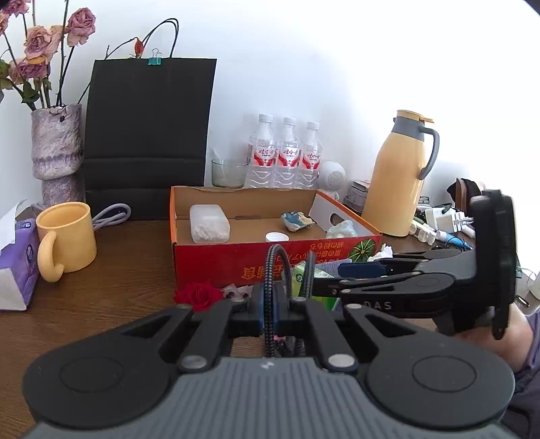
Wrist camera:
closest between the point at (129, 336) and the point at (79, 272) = The point at (129, 336)
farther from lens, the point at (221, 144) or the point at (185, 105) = The point at (221, 144)
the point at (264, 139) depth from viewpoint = 559mm
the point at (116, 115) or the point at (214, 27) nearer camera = The point at (116, 115)
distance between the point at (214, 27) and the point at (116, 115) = 305mm
